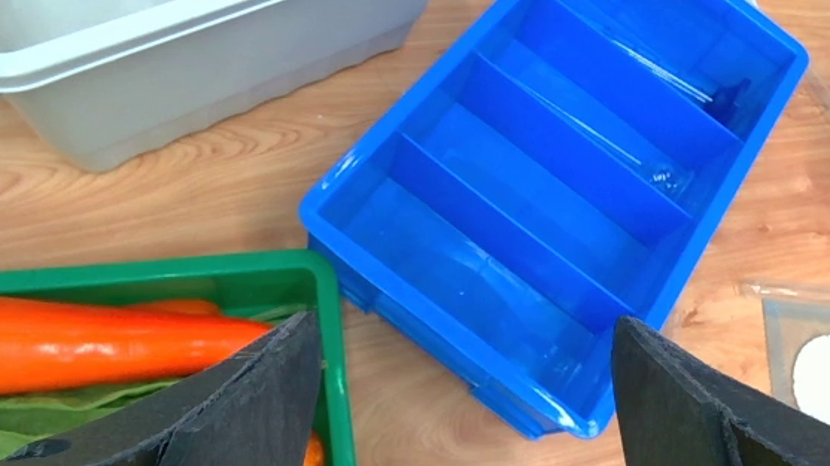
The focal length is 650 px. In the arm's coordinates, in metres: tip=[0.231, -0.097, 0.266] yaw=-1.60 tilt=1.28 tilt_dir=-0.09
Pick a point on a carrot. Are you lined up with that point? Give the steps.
Carrot: pixel (52, 341)
Where the gripper would land, going straight down: (364, 436)
Gap right in the image ~ -0.150 m
Gap up in the image ~ 0.028 m
Image right, in the arm's axes = (cos(yaw), sin(yaw)) = (cos(-1.60), sin(-1.60)) = (-0.029, -1.000)
Image up, in the arm's axes = (-sin(yaw), cos(yaw)) = (1.000, -0.029)
Move = gap right * image right + gap up * image up = -0.150 * (-0.029, -1.000) + 0.028 * (1.000, -0.029) = (0.032, 0.149) m
Goal = tip + move = (0.231, -0.097) + (0.032, 0.149) = (0.263, 0.052) m
Length of the move = sqrt(0.032**2 + 0.149**2) = 0.152 m
Lined up (within 0.02 m)? 0.152 >= 0.02, so no
